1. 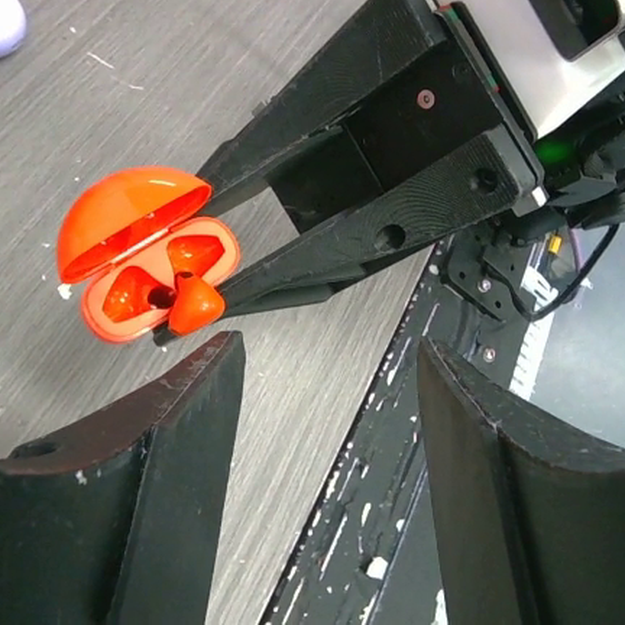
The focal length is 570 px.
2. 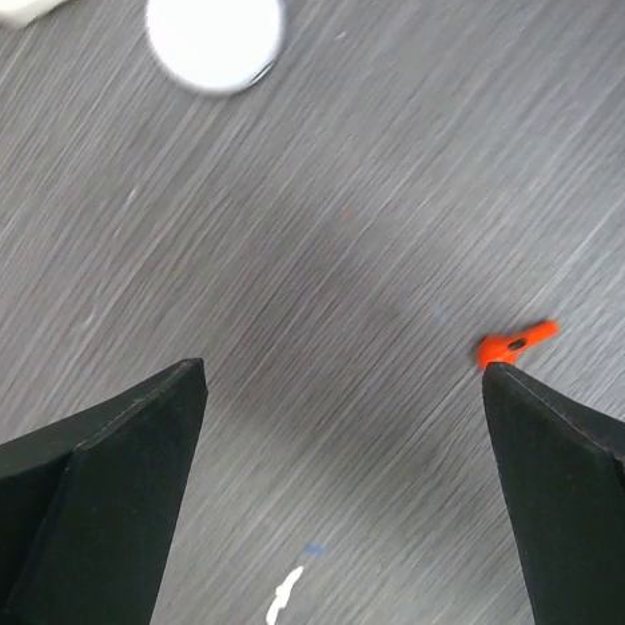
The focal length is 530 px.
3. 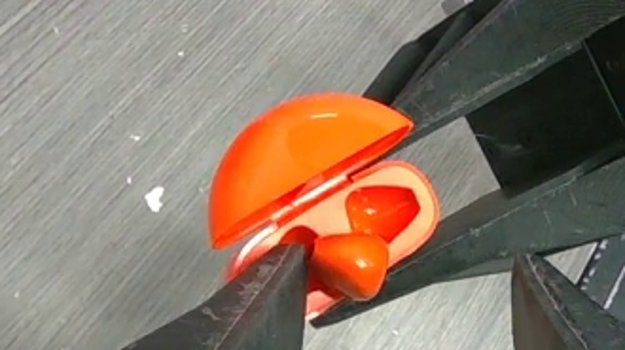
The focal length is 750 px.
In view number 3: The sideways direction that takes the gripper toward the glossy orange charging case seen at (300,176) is left.
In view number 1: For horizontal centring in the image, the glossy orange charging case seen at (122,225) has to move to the right.
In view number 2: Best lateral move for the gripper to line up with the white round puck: left.
